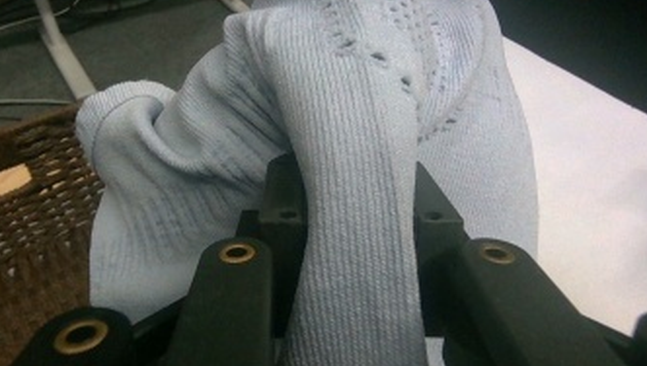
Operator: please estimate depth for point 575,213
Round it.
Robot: Maybe 17 in.
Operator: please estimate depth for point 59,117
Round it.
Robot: Maybe 11 in.
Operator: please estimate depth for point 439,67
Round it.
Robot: Maybe 5 in.
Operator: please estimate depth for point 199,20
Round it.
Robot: Maybe 69 in.
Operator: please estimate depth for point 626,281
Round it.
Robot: Maybe 15 in.
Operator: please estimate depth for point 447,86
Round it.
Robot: Maybe 5 in.
